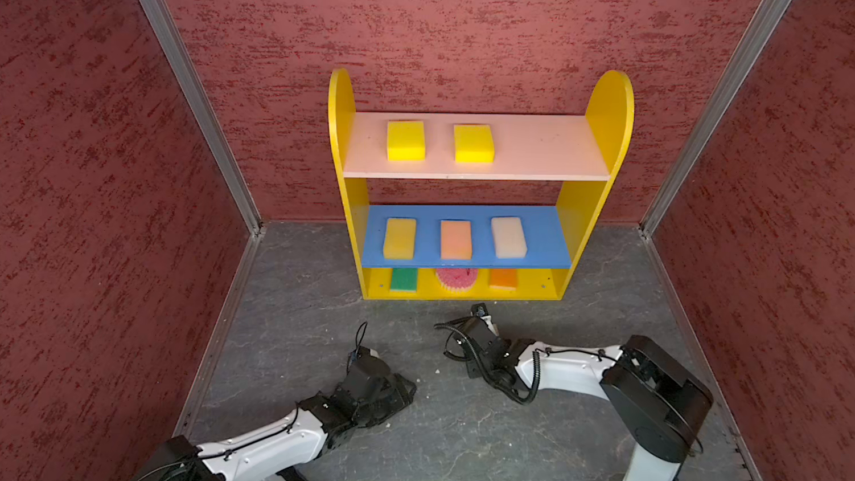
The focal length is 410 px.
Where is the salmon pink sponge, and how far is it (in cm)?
(456, 235), 98.3 cm
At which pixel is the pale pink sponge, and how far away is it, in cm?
(509, 236), 99.1 cm
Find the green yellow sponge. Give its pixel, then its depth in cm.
(403, 279), 107.1 cm
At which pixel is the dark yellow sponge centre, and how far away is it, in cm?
(399, 241), 98.0 cm
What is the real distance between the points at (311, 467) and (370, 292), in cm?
42.0
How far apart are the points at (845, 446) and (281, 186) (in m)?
1.321
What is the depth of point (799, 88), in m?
0.771
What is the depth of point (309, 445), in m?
0.581
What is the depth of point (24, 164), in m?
0.565
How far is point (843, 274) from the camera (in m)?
0.682
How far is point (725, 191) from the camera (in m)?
0.962
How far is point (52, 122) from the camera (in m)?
0.605
